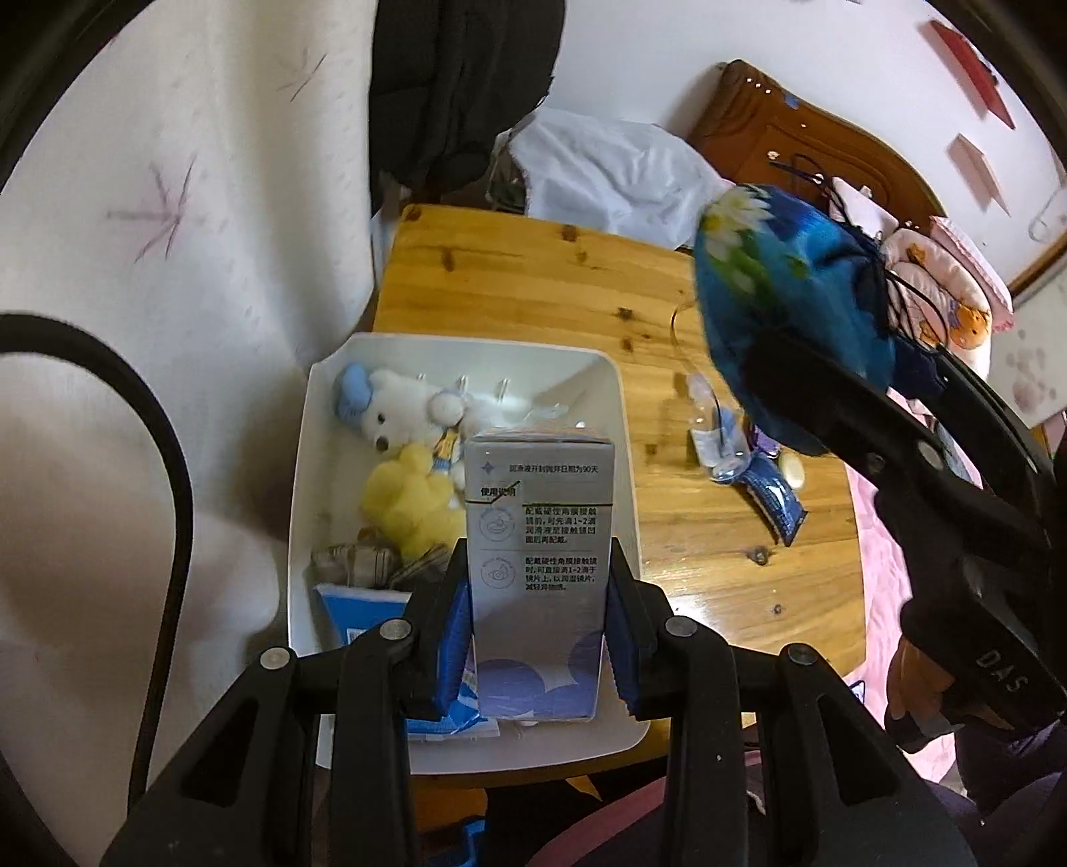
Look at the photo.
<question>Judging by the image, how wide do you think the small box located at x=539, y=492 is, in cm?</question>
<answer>3.6 cm</answer>
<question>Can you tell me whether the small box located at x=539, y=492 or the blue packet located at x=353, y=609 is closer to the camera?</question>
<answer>the small box</answer>
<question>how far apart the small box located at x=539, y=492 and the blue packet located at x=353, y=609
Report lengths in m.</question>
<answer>0.176 m</answer>
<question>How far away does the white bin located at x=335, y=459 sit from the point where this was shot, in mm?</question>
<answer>288 mm</answer>
